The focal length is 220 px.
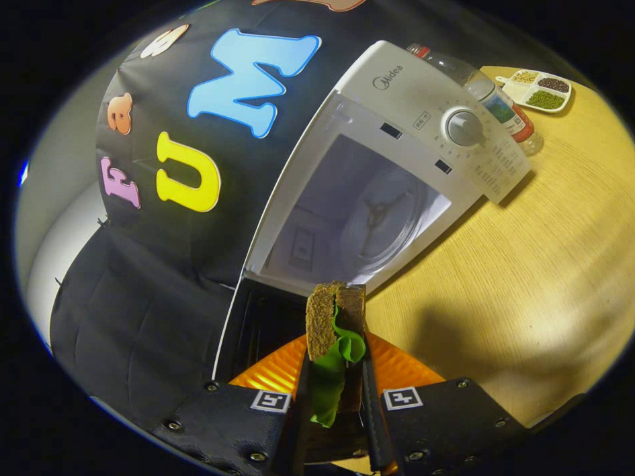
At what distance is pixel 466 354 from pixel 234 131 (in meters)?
0.704

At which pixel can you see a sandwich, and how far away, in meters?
[334, 334], 0.108 meters

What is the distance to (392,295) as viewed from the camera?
349mm

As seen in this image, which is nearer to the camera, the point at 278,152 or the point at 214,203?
the point at 278,152

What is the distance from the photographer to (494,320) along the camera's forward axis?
0.529 ft

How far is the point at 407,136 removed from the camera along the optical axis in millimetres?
168

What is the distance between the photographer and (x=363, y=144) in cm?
18.0

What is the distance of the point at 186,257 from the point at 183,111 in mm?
723

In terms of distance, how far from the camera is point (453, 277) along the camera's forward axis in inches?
9.49

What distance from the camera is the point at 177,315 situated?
78.8cm

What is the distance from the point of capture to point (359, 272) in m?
0.359

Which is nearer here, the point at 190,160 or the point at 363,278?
the point at 363,278

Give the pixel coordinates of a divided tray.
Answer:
[539,90]

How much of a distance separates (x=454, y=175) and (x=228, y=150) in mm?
570

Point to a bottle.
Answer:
(492,99)

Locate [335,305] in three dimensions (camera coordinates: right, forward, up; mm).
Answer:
(10, 120, -44)

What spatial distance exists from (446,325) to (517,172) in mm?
232

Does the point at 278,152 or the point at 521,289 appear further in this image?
the point at 278,152

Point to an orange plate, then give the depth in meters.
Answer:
(402, 369), 0.081 meters

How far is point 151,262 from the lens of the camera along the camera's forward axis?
863 millimetres

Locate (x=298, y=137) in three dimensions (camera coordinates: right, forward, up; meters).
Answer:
(-0.053, 0.505, 0.293)

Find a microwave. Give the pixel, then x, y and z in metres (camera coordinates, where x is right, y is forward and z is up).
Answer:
(412, 132), at (0.074, 0.147, 0.100)

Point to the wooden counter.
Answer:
(539, 267)
